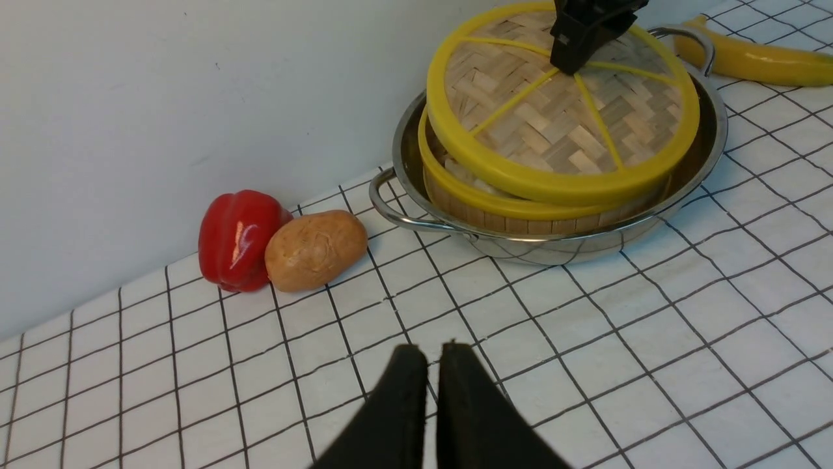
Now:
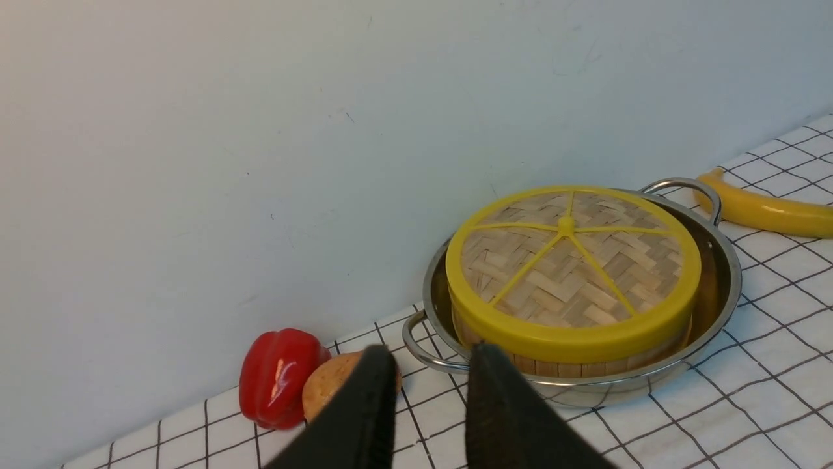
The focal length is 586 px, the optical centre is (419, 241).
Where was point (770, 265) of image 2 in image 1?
[747, 115]
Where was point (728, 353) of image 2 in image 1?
[698, 204]
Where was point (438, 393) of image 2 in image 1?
[405, 253]
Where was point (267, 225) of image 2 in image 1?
[213, 77]
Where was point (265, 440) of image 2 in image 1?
[231, 303]
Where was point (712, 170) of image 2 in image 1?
[696, 18]
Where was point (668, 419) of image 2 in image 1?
[633, 270]
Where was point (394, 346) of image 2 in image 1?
[361, 208]
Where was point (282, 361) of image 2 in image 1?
[242, 223]
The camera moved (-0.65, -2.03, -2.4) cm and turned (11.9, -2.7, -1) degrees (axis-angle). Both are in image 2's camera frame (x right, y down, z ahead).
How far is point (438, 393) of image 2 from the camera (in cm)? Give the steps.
Match in image 1: (405, 253)
Lens distortion: small
With the camera's turn undone = (405, 253) rotated by (-11.9, 2.7, 1) degrees = (431, 377)
Parallax in y = 377 - 393 = -16 px
Pixels from centre = 377 - 241 = 136 px
Depth = (focal length * move down - pixels from centre * move ahead) / parallax = (586 * (-2.03) - 136 * (-2.4)) / (-16) = (-1189.58 - (-326.4)) / (-16) = -863.18 / (-16) = 53.9 cm
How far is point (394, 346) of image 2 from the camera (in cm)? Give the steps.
Match in image 1: (361, 208)
Lens distortion: small
With the camera's turn undone = (361, 208) rotated by (-11.9, 2.7, 1) degrees = (388, 330)
Parallax in y = 330 - 346 = -16 px
Pixels from centre = 330 - 241 = 89 px
Depth = (focal length * move down - pixels from centre * move ahead) / parallax = (586 * (-2.03) - 89 * (-2.4)) / (-16) = (-1189.58 - (-213.6)) / (-16) = -975.98 / (-16) = 61.0 cm
